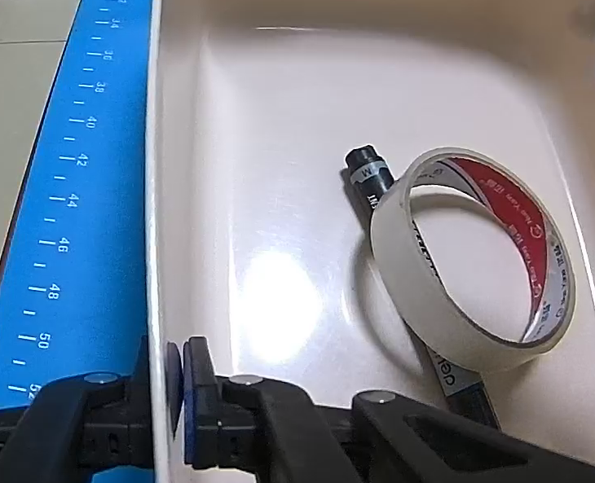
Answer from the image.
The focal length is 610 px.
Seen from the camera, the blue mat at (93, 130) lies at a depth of 25.3 centimetres.
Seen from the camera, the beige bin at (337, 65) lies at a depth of 28.8 centimetres.
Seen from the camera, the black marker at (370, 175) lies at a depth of 25.3 centimetres.
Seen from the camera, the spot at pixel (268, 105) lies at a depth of 27.1 centimetres.
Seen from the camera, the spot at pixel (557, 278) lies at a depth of 23.9 centimetres.
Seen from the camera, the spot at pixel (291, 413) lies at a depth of 9.1 centimetres.
